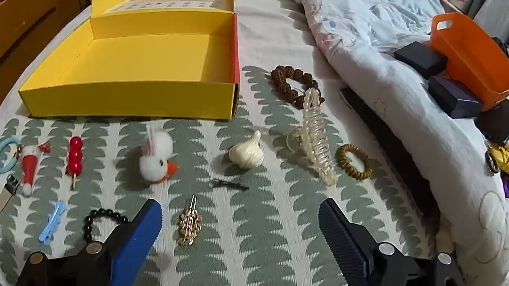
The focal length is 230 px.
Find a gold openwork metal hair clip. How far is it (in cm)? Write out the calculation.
Position in the image: (190, 228)
Endpoints: (177, 219), (202, 219)
Span in the image = 202 - 177 = 25 px
True span: about 2.5 cm
Distance = focal length * true span / span in the image = 230 * 2.5 / 25 = 23.0 cm
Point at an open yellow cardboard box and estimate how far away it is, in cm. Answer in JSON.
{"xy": [132, 103], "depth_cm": 25.7}
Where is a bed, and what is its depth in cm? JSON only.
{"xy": [244, 274], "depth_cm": 19.3}
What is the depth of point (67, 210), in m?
0.201
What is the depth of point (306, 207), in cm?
23.6
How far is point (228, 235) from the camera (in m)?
0.214
